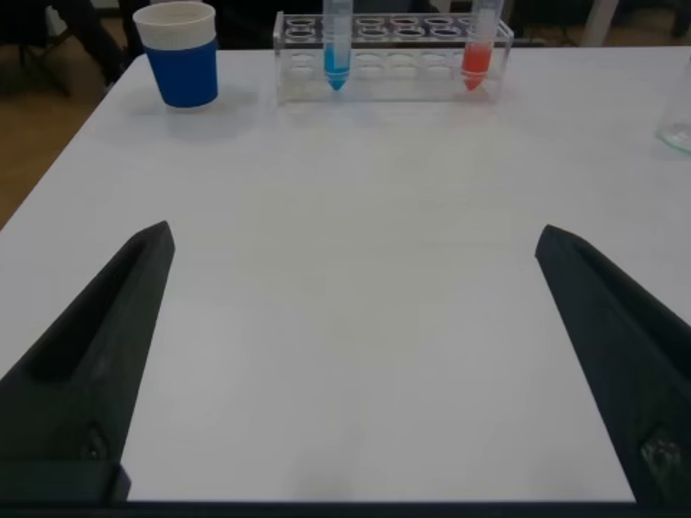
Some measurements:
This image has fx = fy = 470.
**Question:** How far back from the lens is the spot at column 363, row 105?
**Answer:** The camera is 49.3 centimetres from the spot at column 363, row 105.

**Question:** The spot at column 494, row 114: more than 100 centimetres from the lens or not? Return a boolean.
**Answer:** false

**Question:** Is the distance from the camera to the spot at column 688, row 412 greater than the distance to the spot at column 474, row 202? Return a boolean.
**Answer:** false

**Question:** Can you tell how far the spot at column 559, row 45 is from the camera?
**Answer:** I'd estimate 272.2 centimetres.

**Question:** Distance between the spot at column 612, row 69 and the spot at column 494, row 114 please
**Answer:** Best guess: 21.0 centimetres.

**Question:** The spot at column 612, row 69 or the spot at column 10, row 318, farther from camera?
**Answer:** The spot at column 612, row 69 is further.

